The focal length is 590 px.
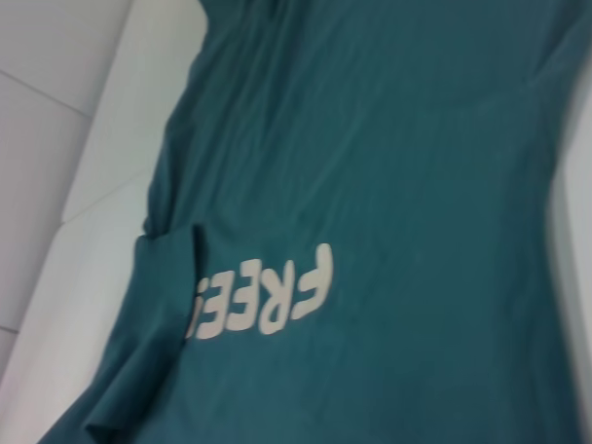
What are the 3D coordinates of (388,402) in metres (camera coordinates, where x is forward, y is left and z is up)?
(0.297, -0.046, -0.091)

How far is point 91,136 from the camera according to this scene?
3.330ft

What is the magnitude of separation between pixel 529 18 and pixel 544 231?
129 millimetres

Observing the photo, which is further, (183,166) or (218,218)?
(183,166)

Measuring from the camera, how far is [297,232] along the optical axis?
1.378 ft

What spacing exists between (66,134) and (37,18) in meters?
0.203

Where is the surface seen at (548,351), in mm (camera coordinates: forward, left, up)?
(246, -105, -54)

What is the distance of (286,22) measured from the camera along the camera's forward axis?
1.824 feet

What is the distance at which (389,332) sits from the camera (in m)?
0.314

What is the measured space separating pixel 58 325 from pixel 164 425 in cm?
36.5

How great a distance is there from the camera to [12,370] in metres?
0.846

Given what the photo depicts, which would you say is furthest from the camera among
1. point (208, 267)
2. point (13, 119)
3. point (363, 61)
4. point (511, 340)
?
point (13, 119)

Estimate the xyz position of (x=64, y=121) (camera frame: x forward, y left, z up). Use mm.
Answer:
(1040, 400, 174)

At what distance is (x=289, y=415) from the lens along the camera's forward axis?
1.152 feet

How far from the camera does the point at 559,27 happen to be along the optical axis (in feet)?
0.997

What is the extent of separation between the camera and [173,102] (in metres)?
0.748

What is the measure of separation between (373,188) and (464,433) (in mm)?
164

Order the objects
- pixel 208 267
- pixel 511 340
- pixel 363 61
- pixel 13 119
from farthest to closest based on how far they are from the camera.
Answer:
pixel 13 119
pixel 208 267
pixel 363 61
pixel 511 340

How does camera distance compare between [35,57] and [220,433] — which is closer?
[220,433]

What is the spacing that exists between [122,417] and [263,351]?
157 mm

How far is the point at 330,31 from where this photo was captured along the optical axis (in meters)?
0.498

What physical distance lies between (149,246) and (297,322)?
0.780ft

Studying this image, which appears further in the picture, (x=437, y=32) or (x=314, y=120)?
(x=314, y=120)
